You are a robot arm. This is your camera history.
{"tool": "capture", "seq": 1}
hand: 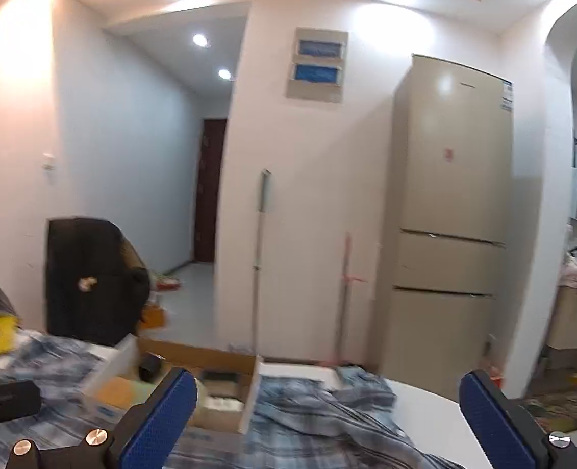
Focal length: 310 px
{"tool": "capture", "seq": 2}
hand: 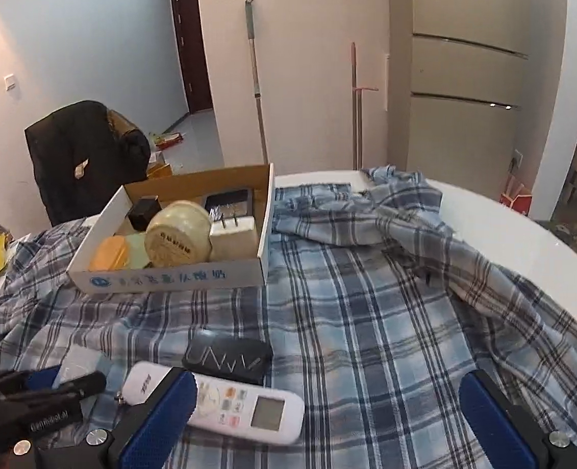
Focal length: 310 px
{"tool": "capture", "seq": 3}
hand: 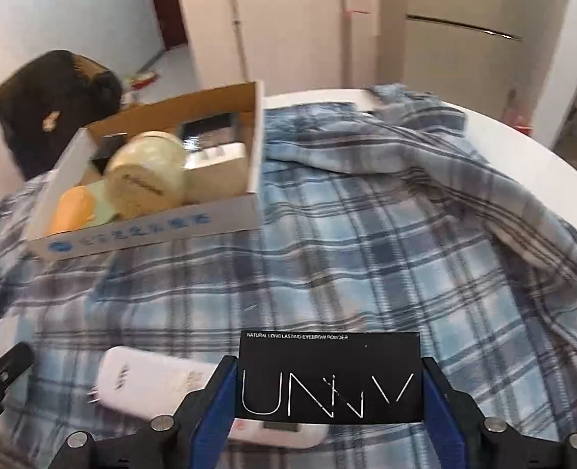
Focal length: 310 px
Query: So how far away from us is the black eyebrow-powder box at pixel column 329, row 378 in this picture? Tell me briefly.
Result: Approximately 0.09 meters.
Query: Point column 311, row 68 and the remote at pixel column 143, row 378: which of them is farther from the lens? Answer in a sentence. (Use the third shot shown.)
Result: It would be point column 311, row 68.
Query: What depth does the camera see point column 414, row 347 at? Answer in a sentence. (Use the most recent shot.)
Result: I'd say 0.10 meters.
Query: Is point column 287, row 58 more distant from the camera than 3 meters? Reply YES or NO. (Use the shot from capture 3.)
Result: NO.
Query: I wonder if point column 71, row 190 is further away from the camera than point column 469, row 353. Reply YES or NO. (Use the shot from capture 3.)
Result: YES.
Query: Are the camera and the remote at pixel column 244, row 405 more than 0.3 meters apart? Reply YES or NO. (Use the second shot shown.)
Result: NO.
